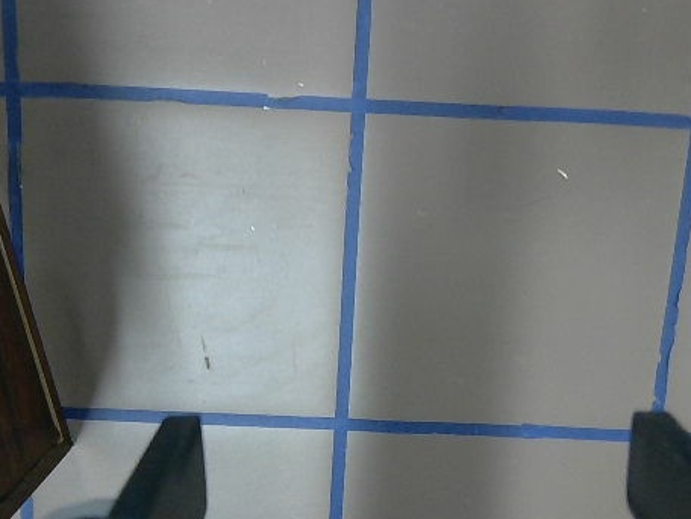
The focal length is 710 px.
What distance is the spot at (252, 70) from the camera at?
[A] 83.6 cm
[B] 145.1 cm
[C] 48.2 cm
[C] 48.2 cm
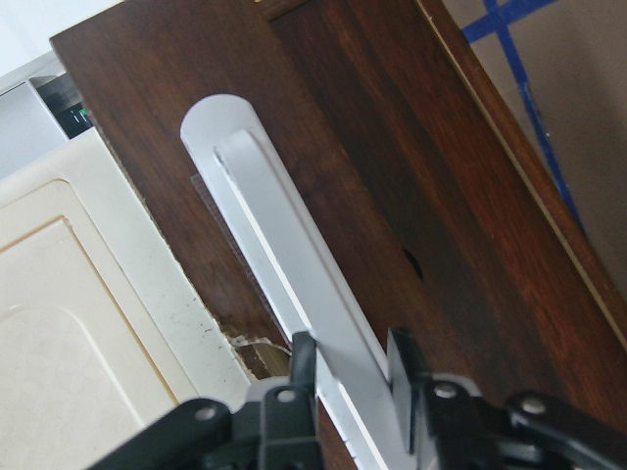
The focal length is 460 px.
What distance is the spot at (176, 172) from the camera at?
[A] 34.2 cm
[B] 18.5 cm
[B] 18.5 cm
